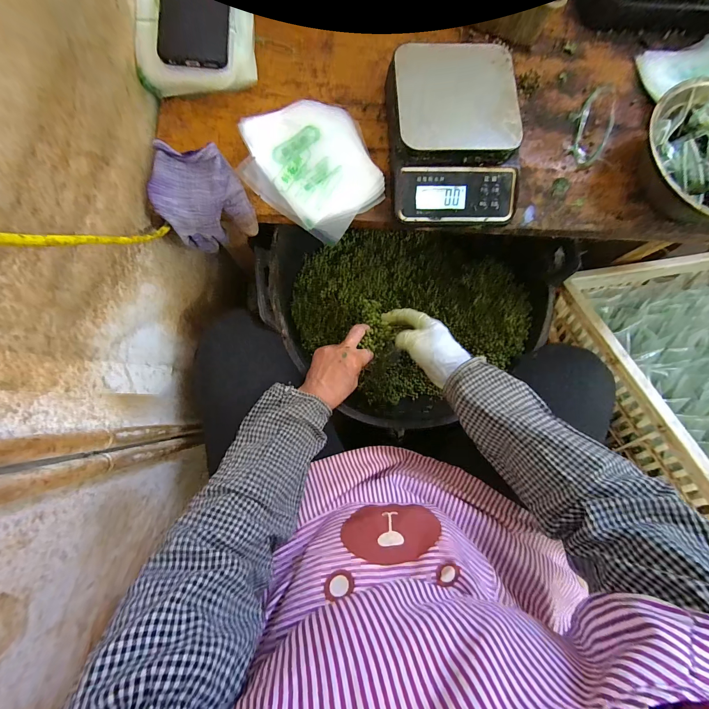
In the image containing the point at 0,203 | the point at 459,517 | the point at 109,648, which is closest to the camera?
the point at 109,648

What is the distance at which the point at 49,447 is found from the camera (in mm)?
253

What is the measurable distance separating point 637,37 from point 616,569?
70.0cm

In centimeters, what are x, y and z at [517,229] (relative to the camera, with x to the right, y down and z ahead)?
(21.3, -16.4, 42.2)

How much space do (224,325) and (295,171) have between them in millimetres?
216

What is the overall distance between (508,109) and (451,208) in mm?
126

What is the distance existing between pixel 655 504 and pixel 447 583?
18.5 cm

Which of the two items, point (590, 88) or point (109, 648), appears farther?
point (590, 88)

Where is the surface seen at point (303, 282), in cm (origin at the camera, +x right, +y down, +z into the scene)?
(-9.2, -13.1, 58.8)

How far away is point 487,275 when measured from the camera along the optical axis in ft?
1.954

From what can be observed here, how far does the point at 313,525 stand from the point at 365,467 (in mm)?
93

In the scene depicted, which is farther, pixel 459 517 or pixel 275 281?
pixel 275 281

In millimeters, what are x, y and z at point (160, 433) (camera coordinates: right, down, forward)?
(-252, 102, 419)

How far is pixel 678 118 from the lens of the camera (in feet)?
1.203

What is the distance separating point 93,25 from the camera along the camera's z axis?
12.56 inches

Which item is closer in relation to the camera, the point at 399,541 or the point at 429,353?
the point at 399,541

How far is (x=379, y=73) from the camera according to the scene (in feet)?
1.447

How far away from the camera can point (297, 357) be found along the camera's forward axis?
493 mm

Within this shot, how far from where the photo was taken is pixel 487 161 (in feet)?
1.255

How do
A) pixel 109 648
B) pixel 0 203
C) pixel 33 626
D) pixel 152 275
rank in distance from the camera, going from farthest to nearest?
pixel 152 275, pixel 33 626, pixel 0 203, pixel 109 648

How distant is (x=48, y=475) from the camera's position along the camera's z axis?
9.97 inches

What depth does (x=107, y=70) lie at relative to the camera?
34.3 cm

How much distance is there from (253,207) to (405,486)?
1.279ft
